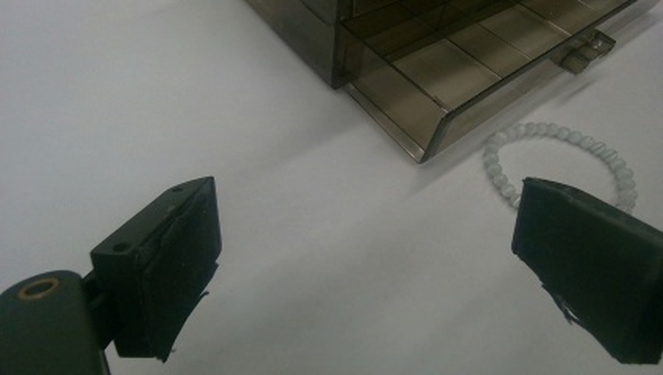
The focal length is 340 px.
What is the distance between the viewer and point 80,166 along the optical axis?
149 millimetres

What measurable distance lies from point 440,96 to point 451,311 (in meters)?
0.11

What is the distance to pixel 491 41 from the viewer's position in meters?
0.21

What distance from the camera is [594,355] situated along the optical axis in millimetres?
117

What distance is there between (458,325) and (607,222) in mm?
67

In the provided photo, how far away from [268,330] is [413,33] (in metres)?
0.17

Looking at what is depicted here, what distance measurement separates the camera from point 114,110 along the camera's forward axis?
0.548 ft

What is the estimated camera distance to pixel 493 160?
15.7 centimetres

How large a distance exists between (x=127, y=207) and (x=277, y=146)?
6.8cm

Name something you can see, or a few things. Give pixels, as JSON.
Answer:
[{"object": "bead bracelet", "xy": [549, 161]}]

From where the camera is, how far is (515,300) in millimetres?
126

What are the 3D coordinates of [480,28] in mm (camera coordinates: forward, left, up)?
(214, -95, 101)

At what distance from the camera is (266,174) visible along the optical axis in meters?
0.15

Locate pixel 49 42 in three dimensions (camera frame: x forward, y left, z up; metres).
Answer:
(0.192, 0.161, 0.082)

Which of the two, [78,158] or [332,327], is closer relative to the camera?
[332,327]

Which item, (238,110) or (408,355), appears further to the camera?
(238,110)

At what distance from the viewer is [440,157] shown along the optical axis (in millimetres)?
161

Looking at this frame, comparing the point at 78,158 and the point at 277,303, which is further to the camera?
the point at 78,158
